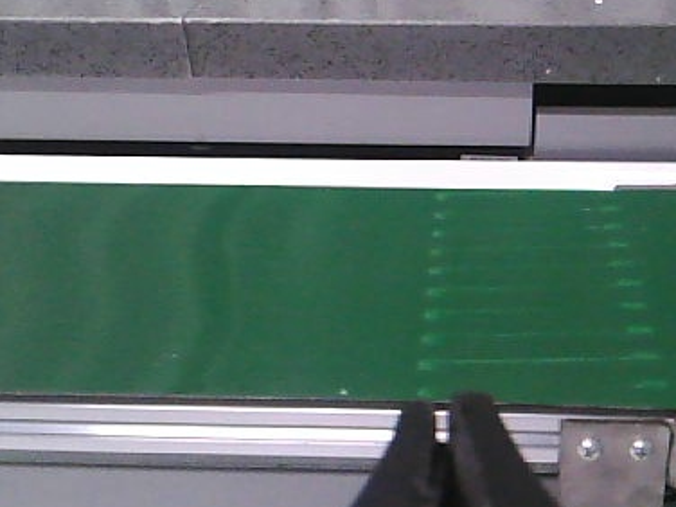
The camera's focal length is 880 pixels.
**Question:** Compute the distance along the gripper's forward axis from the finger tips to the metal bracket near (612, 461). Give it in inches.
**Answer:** 5.4 in

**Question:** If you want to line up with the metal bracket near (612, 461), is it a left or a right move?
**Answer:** right

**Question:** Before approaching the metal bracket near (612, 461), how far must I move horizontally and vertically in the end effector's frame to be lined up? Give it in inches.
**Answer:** 2.0 in right, 3.8 in down

